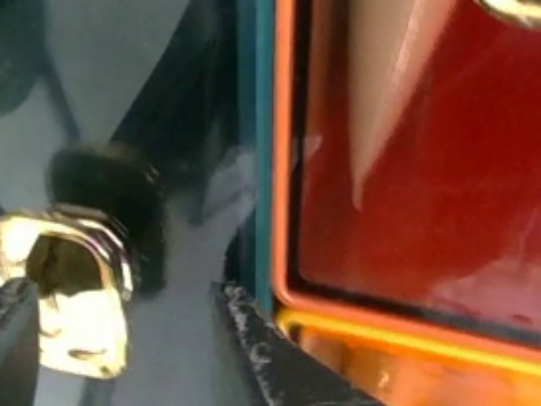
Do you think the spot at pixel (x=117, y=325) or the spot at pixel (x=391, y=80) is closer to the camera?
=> The spot at pixel (x=391, y=80)
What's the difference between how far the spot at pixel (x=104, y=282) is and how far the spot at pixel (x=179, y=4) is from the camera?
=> About 2.4 centimetres
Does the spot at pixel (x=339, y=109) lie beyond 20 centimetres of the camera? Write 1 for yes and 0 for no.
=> 0
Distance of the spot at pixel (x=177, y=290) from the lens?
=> About 15.2 centimetres
